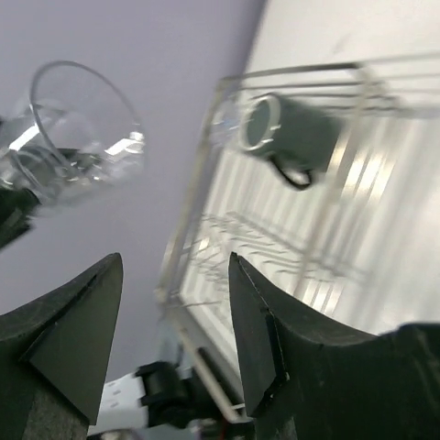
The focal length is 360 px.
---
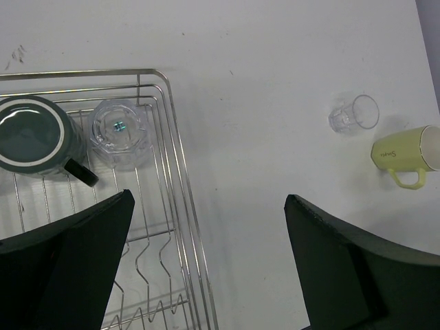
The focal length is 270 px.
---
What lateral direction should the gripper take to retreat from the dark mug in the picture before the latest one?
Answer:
left
